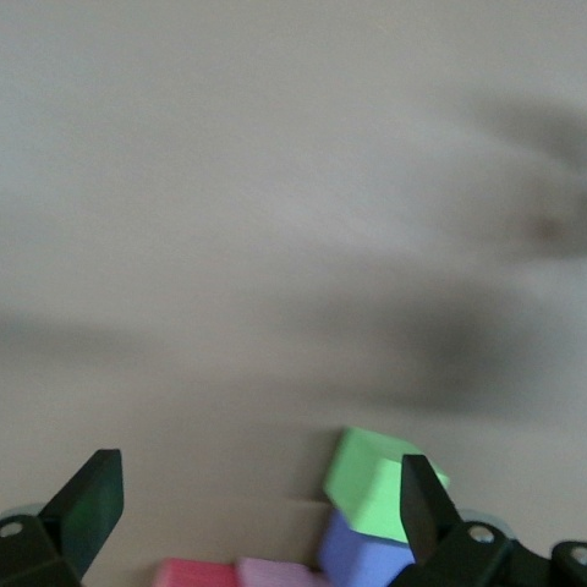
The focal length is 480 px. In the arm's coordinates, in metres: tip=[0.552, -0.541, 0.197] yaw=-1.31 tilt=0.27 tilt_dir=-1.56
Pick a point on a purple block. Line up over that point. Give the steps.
Purple block: at (355, 559)
Spot straight below the gripper: (209, 342)
Error right in the image ≈ 0.100 m
Error up in the image ≈ -0.171 m
Image right, in the arm's axes = (cos(yaw), sin(yaw)) = (cos(-1.31), sin(-1.31)) = (0.258, -0.966)
Image up, in the arm's axes = (-sin(yaw), cos(yaw)) = (0.966, 0.258)
Move = error right × image right + error up × image up = 0.100 × (0.258, -0.966) + (-0.171) × (0.966, 0.258) = (-0.139, -0.141) m
New position = tip + move = (0.552, -0.541) + (-0.139, -0.141) = (0.413, -0.682) m
Length of the move = √((-0.139)² + (-0.141)²) = 0.198 m
Lined up to begin with (within 0.02 m)? 0.198 ≥ 0.02, so no
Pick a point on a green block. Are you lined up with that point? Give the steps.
Green block: at (363, 477)
Spot straight below the gripper: (209, 342)
Error right in the image ≈ 0.108 m
Error up in the image ≈ -0.103 m
Image right, in the arm's axes = (cos(yaw), sin(yaw)) = (cos(-1.31), sin(-1.31)) = (0.258, -0.966)
Image up, in the arm's axes = (-sin(yaw), cos(yaw)) = (0.966, 0.258)
Move = error right × image right + error up × image up = 0.108 × (0.258, -0.966) + (-0.103) × (0.966, 0.258) = (-0.072, -0.131) m
New position = tip + move = (0.552, -0.541) + (-0.072, -0.131) = (0.480, -0.672) m
Length of the move = √((-0.072)² + (-0.131)²) = 0.149 m
Lined up (within 0.02 m)? 0.149 ≥ 0.02, so no
